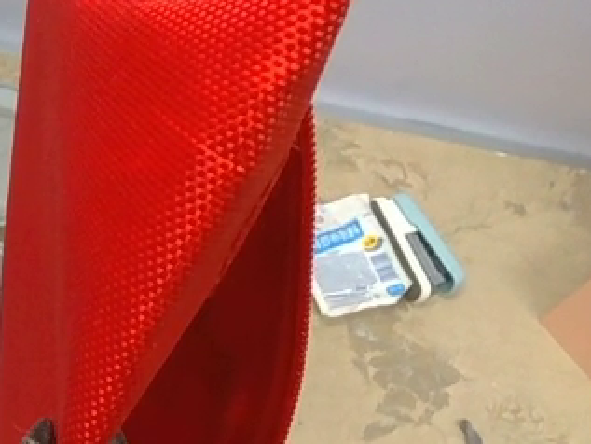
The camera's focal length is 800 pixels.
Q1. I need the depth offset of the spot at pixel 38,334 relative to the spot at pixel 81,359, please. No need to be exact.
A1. By about 27 mm.

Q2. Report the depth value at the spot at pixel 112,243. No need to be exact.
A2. It's about 106 mm away.

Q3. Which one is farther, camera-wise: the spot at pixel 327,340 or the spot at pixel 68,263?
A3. Probably the spot at pixel 327,340.

